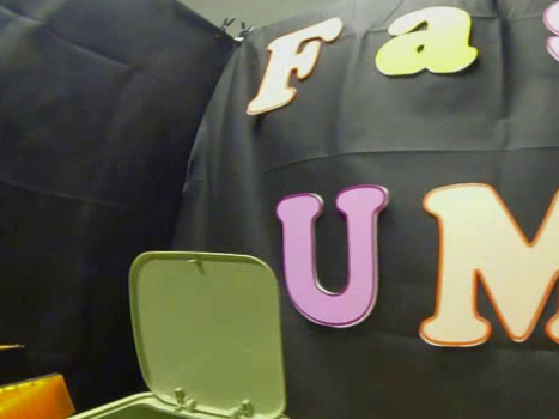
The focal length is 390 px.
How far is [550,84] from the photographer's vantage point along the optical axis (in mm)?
586

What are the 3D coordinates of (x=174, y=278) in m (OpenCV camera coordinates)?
(-0.127, 0.082, 0.431)

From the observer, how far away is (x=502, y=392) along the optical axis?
0.496 meters

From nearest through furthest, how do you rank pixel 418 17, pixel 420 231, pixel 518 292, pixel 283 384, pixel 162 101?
pixel 283 384 → pixel 518 292 → pixel 420 231 → pixel 418 17 → pixel 162 101

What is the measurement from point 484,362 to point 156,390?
53.0cm

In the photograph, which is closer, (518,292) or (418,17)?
(518,292)

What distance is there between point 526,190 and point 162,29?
110.8cm

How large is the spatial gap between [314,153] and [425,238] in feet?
1.162

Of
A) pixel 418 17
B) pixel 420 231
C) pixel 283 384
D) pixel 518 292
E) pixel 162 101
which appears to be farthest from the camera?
pixel 162 101

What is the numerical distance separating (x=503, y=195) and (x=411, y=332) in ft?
1.096

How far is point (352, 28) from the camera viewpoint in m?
0.958

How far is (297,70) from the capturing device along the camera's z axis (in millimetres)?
1021

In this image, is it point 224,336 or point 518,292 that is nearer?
point 224,336

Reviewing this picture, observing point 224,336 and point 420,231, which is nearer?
point 224,336

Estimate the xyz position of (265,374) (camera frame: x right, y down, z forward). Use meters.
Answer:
(-0.028, 0.195, 0.383)

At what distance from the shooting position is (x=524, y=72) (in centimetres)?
62.9

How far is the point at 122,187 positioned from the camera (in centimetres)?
91.7

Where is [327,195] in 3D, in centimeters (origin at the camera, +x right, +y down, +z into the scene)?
(10.2, -3.3, 82.4)

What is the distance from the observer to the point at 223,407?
1.316ft

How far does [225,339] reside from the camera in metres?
0.404

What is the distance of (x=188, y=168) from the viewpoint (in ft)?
3.825

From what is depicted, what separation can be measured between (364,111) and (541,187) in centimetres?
43.3

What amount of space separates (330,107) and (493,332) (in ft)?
2.201
